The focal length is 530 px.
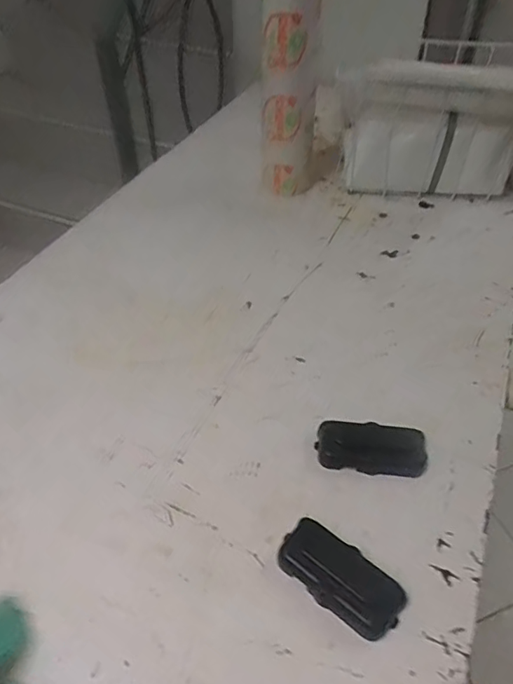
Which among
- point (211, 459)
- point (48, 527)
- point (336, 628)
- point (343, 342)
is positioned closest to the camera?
point (336, 628)

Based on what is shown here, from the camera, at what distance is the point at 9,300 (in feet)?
2.390

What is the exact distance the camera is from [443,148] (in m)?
0.792

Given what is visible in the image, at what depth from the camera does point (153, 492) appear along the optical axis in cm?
51.8

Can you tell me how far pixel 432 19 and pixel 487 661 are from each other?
1.367 metres

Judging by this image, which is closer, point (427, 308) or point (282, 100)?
point (427, 308)

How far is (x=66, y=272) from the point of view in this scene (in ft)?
2.517

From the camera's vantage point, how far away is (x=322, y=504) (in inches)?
19.57

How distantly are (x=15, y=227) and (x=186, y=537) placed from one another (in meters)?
1.665

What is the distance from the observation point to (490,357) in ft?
2.121

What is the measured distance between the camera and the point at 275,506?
50.4 centimetres

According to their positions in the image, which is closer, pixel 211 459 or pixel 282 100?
pixel 211 459

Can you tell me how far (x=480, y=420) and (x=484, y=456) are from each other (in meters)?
0.046

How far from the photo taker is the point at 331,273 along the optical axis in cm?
76.8

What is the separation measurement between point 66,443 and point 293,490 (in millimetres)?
248

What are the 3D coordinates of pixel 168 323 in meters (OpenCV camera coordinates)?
(-0.116, -0.024, 0.702)

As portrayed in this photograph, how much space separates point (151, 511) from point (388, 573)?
0.221 meters

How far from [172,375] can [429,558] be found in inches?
13.45

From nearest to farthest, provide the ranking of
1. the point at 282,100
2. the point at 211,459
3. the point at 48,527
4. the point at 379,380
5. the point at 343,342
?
1. the point at 48,527
2. the point at 211,459
3. the point at 379,380
4. the point at 343,342
5. the point at 282,100

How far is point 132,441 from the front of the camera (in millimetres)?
565

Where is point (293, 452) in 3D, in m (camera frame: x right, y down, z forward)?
(0.039, 0.114, 0.551)

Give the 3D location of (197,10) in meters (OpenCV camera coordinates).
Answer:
(-0.135, -0.754, 1.216)
